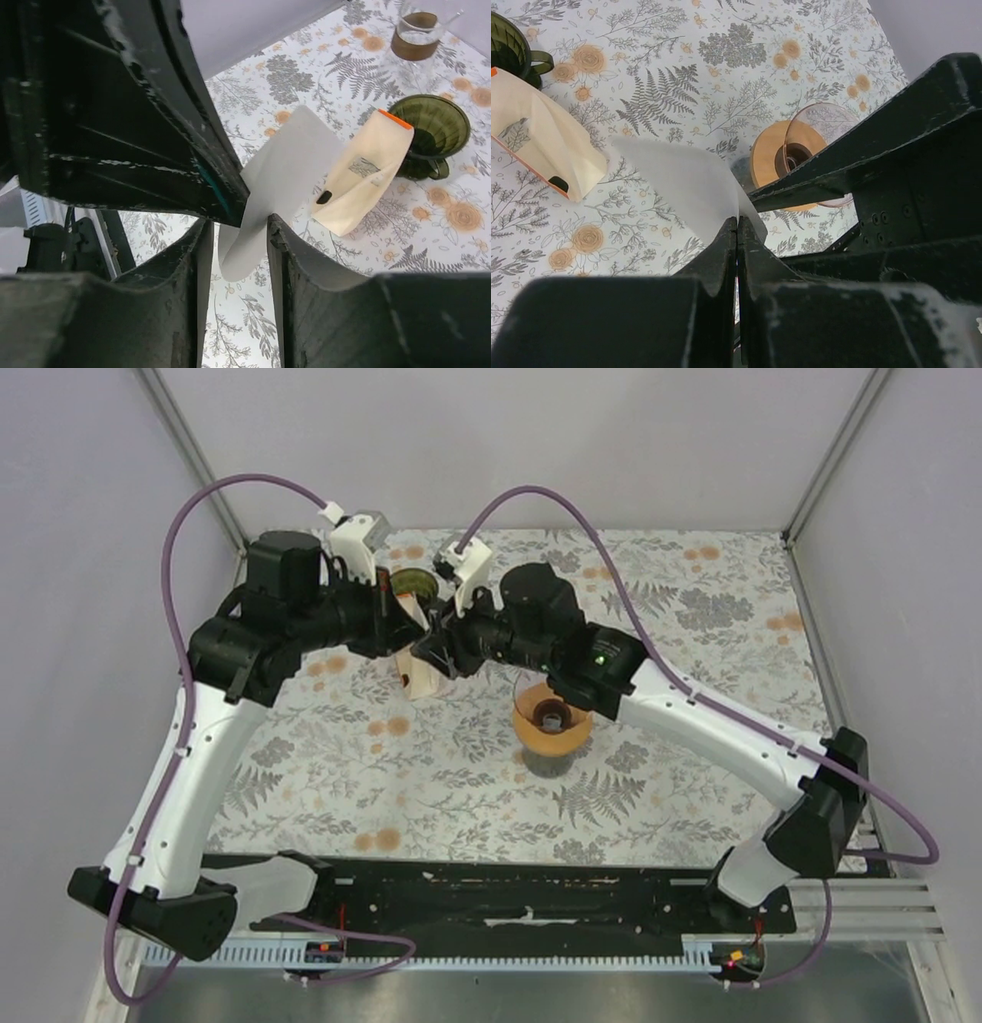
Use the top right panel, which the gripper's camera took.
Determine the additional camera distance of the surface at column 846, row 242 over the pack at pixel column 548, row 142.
211 millimeters
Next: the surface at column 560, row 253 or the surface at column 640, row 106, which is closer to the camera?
The surface at column 560, row 253
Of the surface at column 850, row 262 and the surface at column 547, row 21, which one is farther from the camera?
The surface at column 547, row 21
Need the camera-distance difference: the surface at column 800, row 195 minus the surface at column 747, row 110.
-382 millimeters
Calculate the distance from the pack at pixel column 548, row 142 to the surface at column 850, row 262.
386 millimeters
